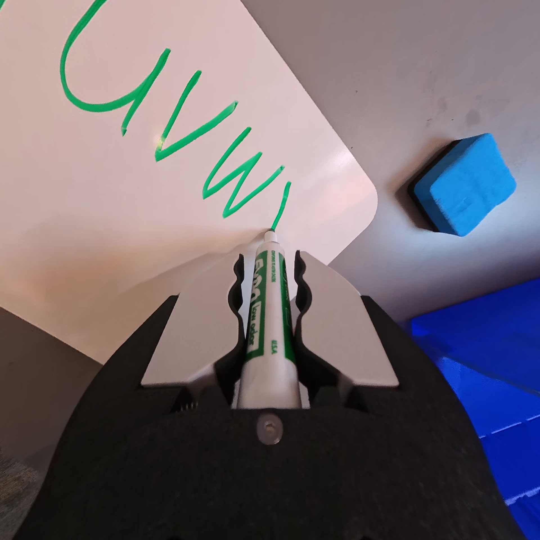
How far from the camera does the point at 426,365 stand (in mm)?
67

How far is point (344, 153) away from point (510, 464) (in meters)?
0.347

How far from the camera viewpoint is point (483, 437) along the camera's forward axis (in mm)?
257

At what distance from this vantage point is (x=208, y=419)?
0.168 ft

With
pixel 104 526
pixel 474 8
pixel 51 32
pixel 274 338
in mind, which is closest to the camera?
pixel 104 526

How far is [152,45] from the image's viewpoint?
0.398 feet

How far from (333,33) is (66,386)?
0.296 meters

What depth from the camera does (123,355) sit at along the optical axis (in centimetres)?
7.0

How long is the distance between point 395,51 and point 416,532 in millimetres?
213

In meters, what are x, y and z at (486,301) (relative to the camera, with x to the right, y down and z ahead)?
(0.187, 0.027, 0.196)

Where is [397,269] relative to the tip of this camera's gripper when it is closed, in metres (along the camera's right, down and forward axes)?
(0.104, 0.007, 0.040)

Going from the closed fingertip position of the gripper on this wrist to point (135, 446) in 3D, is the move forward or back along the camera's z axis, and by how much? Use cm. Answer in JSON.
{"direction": "back", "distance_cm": 9.7}

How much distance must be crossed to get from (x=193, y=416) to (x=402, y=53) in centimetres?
21.5

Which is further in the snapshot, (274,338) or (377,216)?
(377,216)

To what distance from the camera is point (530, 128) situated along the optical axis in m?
0.167

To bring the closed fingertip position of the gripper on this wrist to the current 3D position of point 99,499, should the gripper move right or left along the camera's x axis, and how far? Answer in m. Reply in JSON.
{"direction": "left", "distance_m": 0.030}

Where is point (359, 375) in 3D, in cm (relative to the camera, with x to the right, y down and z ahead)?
(2.5, 3.0, 6.4)

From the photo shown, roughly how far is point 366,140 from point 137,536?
19.5cm

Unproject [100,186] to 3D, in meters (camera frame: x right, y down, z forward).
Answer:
(-0.102, -0.050, 0.136)

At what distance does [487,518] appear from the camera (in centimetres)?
4.1

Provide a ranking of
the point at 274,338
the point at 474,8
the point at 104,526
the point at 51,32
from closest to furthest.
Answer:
the point at 104,526 < the point at 274,338 < the point at 51,32 < the point at 474,8

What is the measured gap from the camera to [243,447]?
0.047 m

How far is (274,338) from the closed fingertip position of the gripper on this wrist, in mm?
76

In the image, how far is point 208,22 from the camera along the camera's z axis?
0.122 meters

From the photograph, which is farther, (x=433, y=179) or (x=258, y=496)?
(x=433, y=179)

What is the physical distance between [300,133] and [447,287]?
6.96 inches

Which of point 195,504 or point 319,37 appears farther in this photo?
point 319,37
